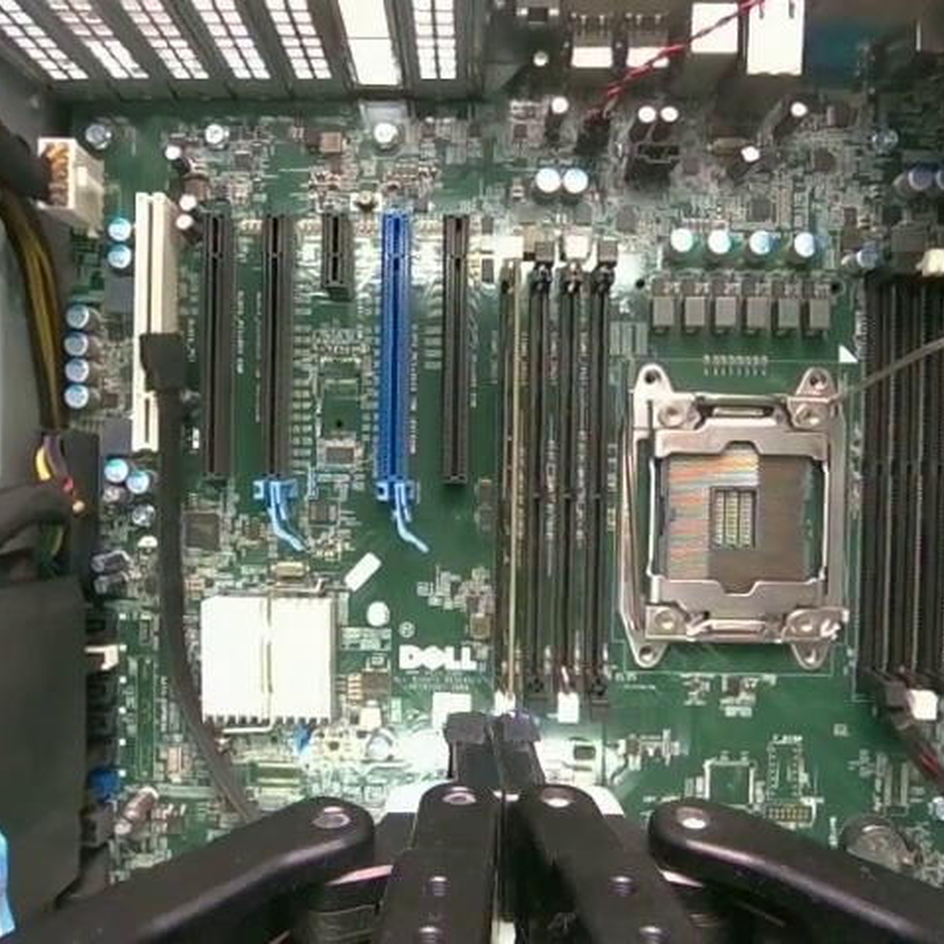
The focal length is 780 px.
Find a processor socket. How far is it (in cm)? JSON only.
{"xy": [732, 476], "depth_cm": 26.1}
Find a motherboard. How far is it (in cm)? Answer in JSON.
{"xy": [526, 453], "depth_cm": 26.4}
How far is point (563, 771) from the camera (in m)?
0.27
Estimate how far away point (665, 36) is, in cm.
24.8
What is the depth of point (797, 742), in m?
0.27
